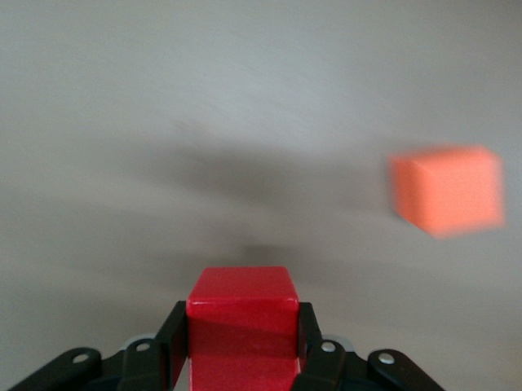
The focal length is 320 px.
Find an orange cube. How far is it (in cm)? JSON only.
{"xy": [447, 189], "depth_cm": 21.2}
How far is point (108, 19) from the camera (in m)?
0.221
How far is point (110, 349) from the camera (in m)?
0.284
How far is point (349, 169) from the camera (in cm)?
24.9
